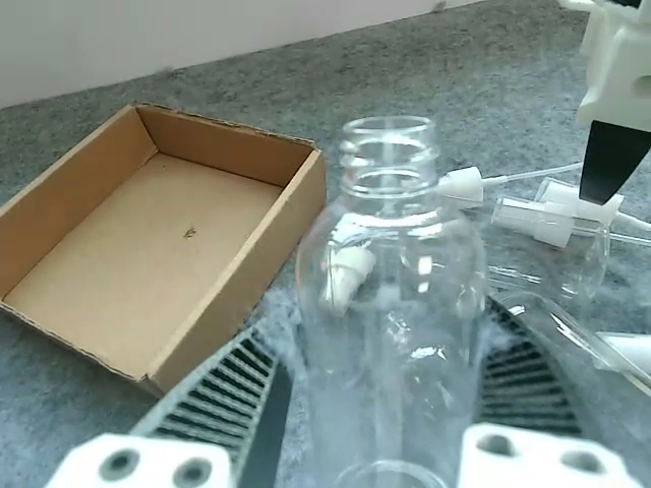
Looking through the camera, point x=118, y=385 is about 0.23 m away.
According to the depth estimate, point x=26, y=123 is 0.40 m from the camera.
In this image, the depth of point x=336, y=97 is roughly 0.37 m.
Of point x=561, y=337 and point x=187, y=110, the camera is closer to point x=561, y=337.
